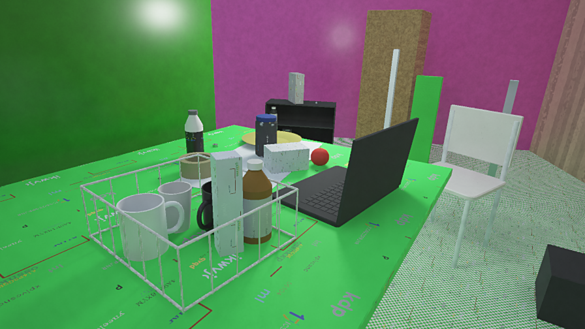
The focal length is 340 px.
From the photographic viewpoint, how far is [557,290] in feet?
5.078

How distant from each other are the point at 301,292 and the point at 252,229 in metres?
0.168

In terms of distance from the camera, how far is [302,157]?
41.58 inches

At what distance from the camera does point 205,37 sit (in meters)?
1.525

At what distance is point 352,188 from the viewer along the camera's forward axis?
73.0 cm

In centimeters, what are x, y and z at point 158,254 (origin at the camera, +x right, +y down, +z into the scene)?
(-19.7, 13.3, 50.7)

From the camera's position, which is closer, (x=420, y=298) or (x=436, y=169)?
(x=436, y=169)

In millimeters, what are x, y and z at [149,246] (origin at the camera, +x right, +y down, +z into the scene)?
(-255, 146, 612)

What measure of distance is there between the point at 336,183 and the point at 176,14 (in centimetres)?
97.4

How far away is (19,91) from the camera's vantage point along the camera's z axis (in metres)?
0.991

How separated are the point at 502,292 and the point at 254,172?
5.808 feet

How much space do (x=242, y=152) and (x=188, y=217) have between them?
1.751 ft

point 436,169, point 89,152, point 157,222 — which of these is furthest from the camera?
point 89,152

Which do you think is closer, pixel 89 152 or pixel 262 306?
pixel 262 306

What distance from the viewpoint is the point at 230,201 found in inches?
23.85

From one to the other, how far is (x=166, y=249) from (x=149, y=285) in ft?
0.324

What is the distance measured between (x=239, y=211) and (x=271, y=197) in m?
0.077

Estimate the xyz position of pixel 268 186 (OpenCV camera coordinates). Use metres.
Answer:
(-0.047, 0.042, 0.656)

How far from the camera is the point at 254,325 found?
486 millimetres

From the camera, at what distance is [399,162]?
0.897 metres

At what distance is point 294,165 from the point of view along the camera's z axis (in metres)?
1.054

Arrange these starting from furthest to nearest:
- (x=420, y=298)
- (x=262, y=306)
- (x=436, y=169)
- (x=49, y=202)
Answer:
(x=420, y=298) > (x=436, y=169) > (x=49, y=202) > (x=262, y=306)
